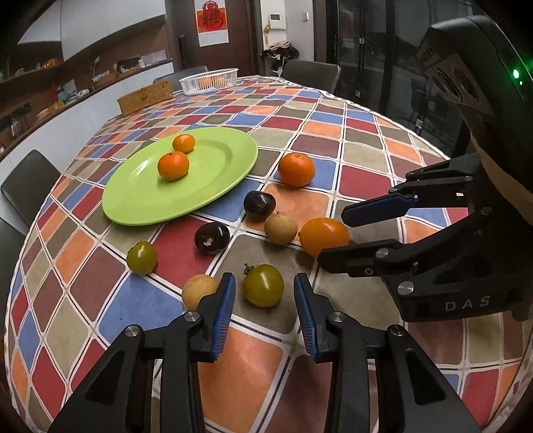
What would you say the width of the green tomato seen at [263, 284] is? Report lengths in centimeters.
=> ~2.7 centimeters
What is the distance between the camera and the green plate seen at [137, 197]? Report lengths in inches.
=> ~8.6 inches
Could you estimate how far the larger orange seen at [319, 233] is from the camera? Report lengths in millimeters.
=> ~143 millimeters
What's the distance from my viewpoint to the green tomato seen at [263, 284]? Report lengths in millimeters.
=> ~124 millimeters
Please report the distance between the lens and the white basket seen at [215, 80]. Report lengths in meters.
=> ~0.626 meters
